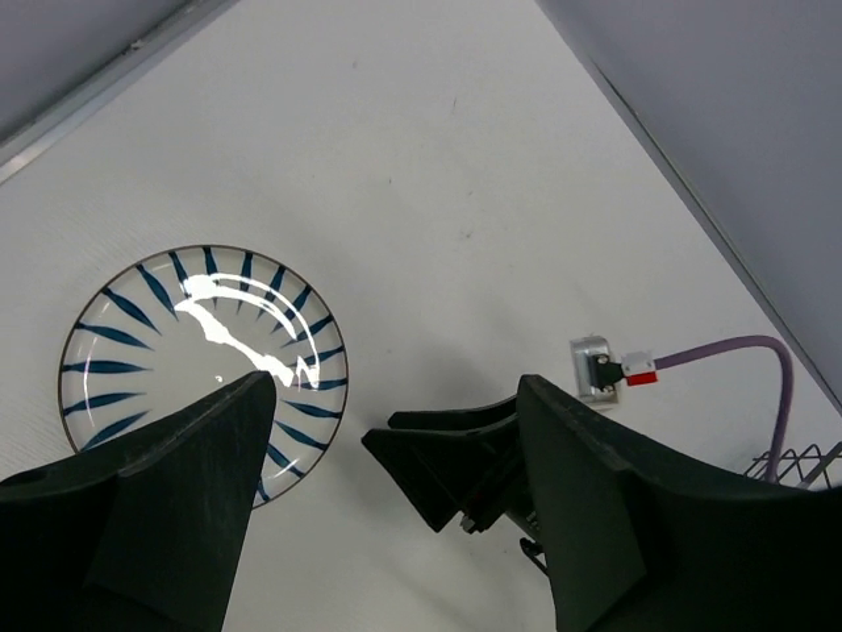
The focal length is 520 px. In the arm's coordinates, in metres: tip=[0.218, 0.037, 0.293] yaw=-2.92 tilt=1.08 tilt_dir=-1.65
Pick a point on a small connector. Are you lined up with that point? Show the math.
Small connector: at (605, 366)
Going straight down, the gripper lands at: (233, 383)
Gap right in the image ≈ 0.196 m
Gap up in the image ≈ 0.012 m
Image right, in the arm's axes = (cos(yaw), sin(yaw)) = (cos(-2.92), sin(-2.92)) = (-0.976, -0.220)
Image up, in the arm's axes = (-sin(yaw), cos(yaw)) = (0.220, -0.976)
Move = gap right × image right + gap up × image up = 0.196 × (-0.976, -0.220) + 0.012 × (0.220, -0.976) = (-0.189, -0.055) m
Goal = tip + move = (0.218, 0.037) + (-0.189, -0.055) = (0.029, -0.018) m
Distance to move = √((-0.189)² + (-0.055)²) = 0.197 m
Lined up (within 0.02 m)? 0.197 ≥ 0.02, so no
